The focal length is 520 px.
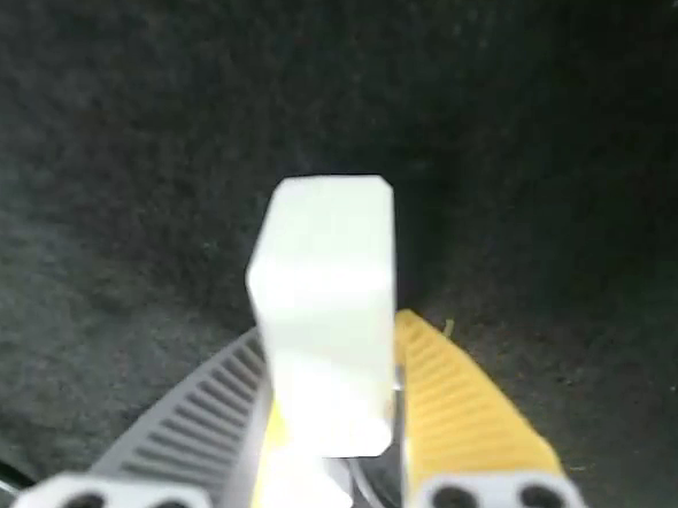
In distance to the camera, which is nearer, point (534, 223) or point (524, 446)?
point (524, 446)

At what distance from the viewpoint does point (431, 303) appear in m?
0.116

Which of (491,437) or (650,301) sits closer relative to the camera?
(491,437)

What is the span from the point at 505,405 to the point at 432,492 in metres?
0.026

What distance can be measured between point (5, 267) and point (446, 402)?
0.281 feet

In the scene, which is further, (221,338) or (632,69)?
(221,338)

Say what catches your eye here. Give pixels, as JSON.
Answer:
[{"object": "white block-shaped plug", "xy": [328, 289]}]

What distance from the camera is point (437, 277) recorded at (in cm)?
11.2

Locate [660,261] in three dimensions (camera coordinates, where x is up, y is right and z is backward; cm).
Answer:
(-0.2, 7.1, -11.6)

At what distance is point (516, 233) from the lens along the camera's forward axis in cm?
10.8

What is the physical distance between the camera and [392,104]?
8.9cm

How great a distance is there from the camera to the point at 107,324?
109mm

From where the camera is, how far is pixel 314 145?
92 millimetres

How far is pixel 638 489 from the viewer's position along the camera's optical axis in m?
0.170

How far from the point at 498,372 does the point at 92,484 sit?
9.4 centimetres

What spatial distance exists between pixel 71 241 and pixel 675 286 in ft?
0.425

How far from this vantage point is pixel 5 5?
7.4 centimetres

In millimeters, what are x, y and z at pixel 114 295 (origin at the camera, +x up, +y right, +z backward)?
(-8, -45, -105)
